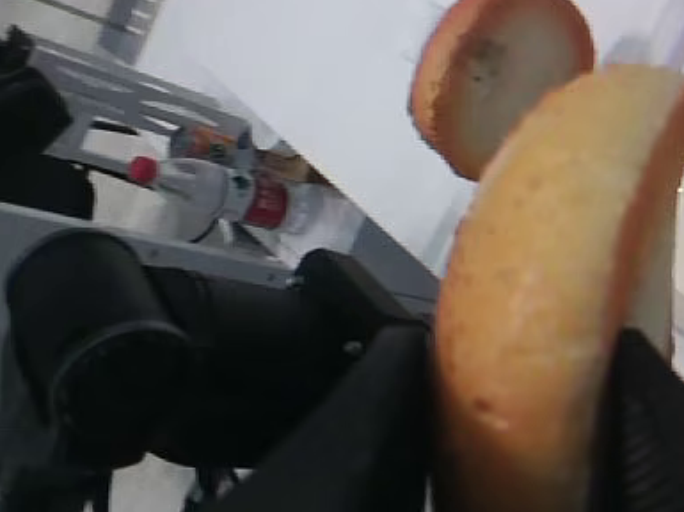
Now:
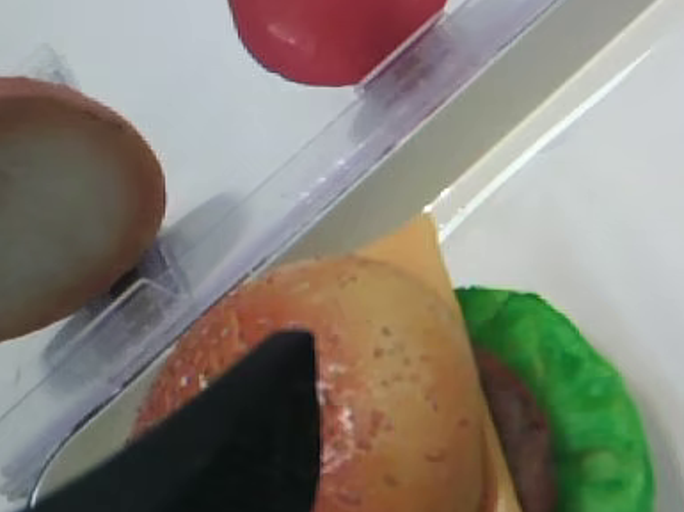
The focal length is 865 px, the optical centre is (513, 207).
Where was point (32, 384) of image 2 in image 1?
hidden
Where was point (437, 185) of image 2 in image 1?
out of view
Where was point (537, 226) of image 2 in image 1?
out of view
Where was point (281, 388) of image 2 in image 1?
on the gripper
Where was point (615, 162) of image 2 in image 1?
out of view
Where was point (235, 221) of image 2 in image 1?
[636, 51]
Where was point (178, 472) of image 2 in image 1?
on the gripper
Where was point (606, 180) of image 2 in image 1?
out of view
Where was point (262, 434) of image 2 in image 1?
on the gripper
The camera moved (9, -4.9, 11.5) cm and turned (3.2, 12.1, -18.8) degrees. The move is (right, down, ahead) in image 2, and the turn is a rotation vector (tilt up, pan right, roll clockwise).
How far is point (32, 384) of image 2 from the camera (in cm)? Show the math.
Same point in image 1: hidden, so can't triangulate
Depth ≈ 31.5 cm
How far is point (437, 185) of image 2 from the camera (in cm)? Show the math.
Same point in image 1: out of view, so can't triangulate
Depth ≈ 28.8 cm
